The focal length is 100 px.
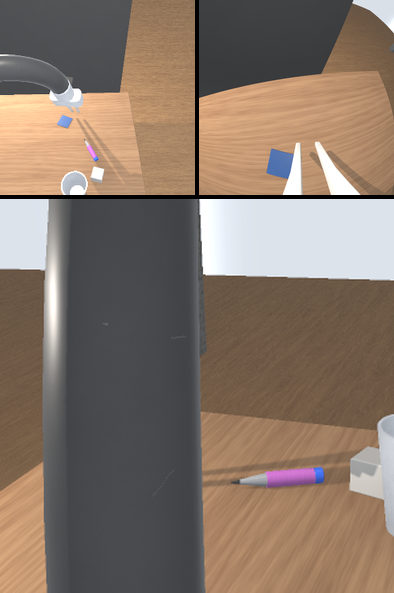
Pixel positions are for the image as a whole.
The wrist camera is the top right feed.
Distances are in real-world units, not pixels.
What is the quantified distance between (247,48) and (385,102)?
507 millimetres

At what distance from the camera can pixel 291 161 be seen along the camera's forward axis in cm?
12.5

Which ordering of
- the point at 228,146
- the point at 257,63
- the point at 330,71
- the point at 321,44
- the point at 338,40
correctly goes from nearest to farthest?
the point at 228,146
the point at 321,44
the point at 257,63
the point at 330,71
the point at 338,40

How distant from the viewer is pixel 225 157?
0.12 metres

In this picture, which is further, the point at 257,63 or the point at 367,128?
the point at 257,63

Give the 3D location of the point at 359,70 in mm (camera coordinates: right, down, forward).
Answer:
(812, -353, 1015)

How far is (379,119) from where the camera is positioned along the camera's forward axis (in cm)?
14.8

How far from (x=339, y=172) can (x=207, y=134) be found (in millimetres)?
234

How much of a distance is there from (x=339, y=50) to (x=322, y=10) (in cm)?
104.3

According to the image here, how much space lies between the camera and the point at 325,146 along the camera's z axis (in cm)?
13.6

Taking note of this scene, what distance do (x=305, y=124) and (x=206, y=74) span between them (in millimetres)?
618

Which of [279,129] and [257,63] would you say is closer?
[279,129]

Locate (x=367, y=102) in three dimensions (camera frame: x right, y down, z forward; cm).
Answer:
(14.3, 1.0, 16.0)

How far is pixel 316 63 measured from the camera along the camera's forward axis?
537mm

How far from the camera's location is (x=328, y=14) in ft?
0.79

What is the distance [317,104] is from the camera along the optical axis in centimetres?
15.7

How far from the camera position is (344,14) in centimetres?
23.2
